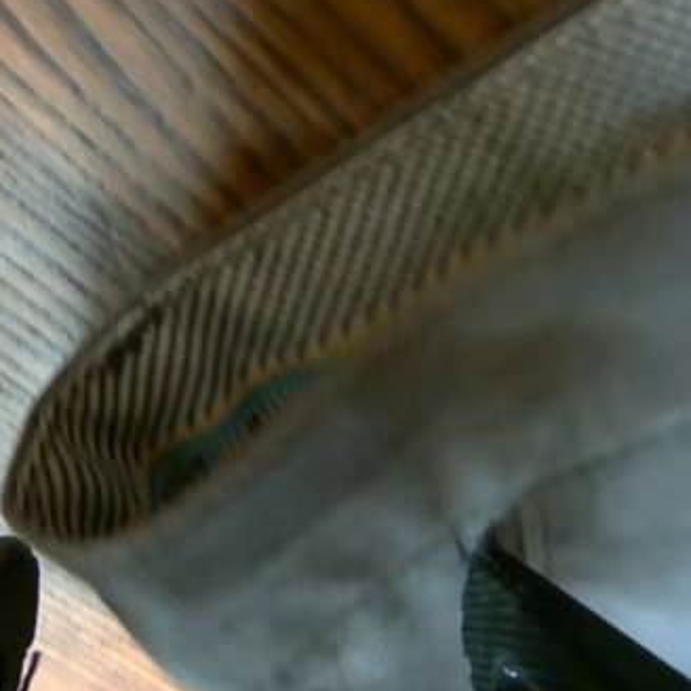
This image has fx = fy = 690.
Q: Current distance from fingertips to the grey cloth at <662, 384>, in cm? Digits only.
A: 6
